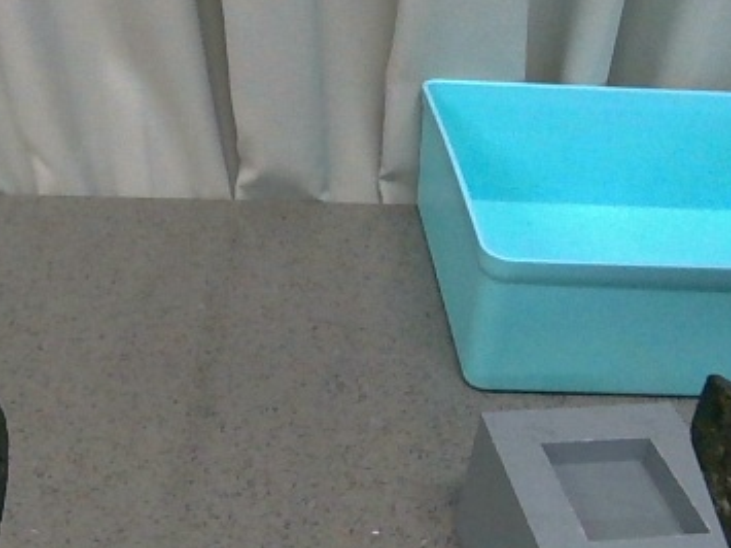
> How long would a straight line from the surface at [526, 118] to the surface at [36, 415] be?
About 42.0 centimeters
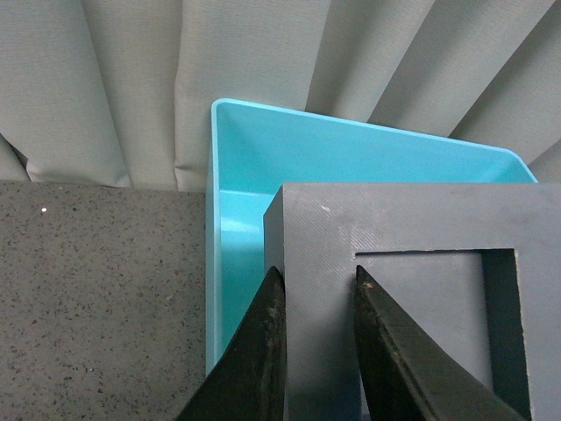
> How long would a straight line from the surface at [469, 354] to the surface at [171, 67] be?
About 25.3 centimeters
